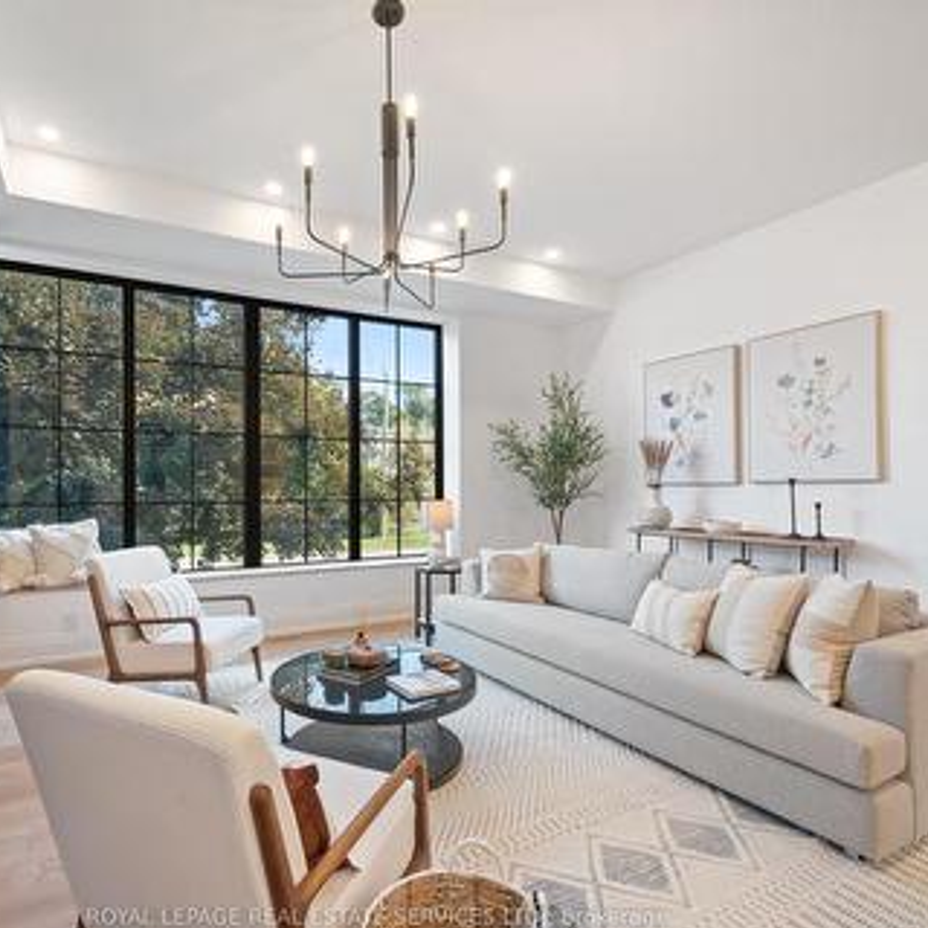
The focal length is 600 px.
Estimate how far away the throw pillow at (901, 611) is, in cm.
224.2
